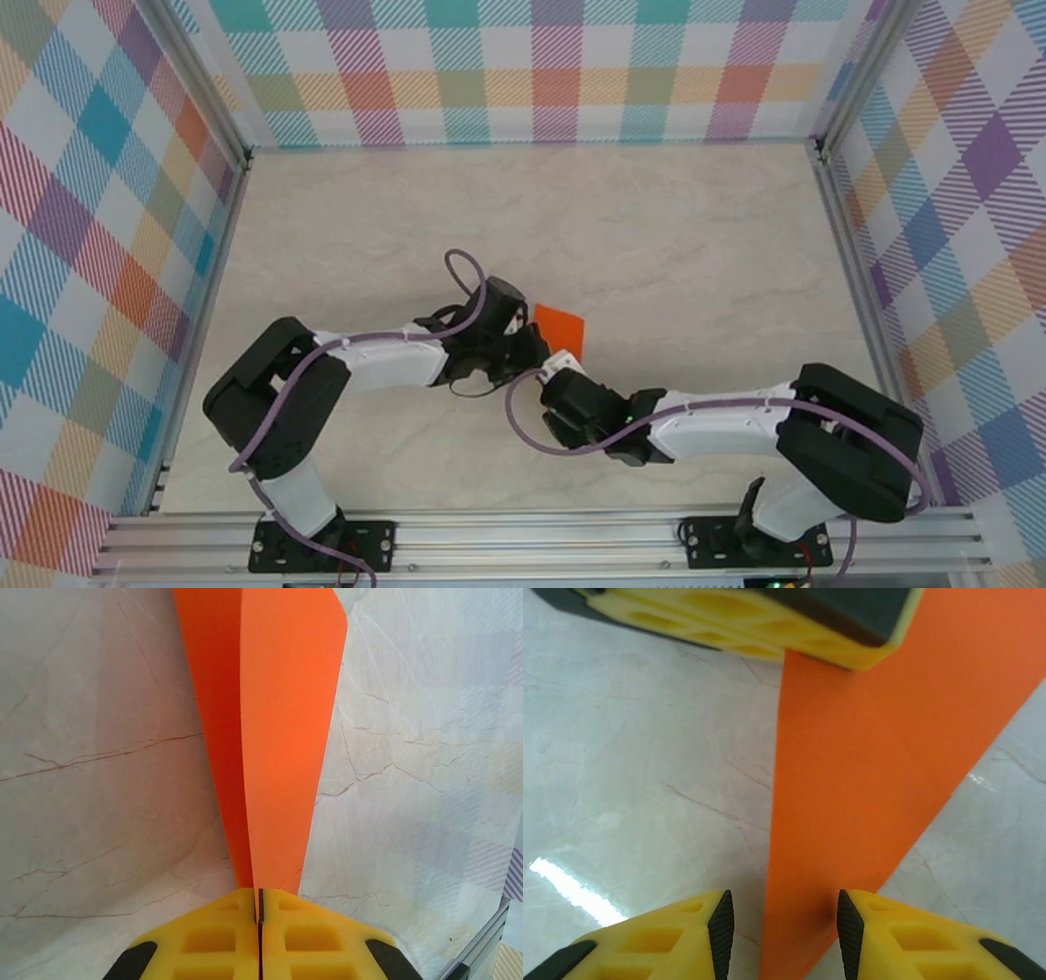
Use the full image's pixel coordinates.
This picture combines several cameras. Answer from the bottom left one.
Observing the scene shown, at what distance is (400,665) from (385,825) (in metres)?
0.094

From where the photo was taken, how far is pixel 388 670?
0.167m

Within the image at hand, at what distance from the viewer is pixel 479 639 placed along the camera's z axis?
0.237 metres

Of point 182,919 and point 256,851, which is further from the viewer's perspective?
point 256,851

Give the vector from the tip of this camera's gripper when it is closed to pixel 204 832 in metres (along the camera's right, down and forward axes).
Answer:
(-0.019, -0.019, 0.020)

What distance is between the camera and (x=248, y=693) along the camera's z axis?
105mm

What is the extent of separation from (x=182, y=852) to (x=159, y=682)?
0.181ft

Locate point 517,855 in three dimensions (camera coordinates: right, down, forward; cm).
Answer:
(41.7, 11.3, 50.7)

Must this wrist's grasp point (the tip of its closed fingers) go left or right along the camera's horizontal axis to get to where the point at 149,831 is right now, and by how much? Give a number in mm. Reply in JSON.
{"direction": "left", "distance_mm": 34}

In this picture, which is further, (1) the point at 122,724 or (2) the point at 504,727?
(2) the point at 504,727

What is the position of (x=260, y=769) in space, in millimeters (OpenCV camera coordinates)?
(1, -6, 117)

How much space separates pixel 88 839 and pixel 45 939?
1.16 inches

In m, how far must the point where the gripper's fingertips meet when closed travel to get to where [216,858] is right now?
0.032

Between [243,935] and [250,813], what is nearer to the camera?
[243,935]

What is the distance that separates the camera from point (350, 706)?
152 millimetres

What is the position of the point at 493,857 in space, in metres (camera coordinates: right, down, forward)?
(0.301, 0.092, 0.403)

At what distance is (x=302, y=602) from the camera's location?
117 mm

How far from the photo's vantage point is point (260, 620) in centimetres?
10.4

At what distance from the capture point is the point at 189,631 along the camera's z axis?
9.2cm

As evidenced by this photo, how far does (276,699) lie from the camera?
11.5 cm

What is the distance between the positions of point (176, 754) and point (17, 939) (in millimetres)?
65

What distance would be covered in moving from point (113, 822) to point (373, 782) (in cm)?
13.8

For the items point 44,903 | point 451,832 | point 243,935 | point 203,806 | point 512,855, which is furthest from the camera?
point 512,855

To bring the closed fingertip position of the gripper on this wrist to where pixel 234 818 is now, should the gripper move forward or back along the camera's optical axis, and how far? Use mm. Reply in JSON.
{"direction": "forward", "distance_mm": 23}

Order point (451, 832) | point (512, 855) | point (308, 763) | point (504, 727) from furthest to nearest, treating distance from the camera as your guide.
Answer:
1. point (512, 855)
2. point (504, 727)
3. point (451, 832)
4. point (308, 763)

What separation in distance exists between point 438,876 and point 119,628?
307mm

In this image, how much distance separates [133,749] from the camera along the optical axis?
91 millimetres
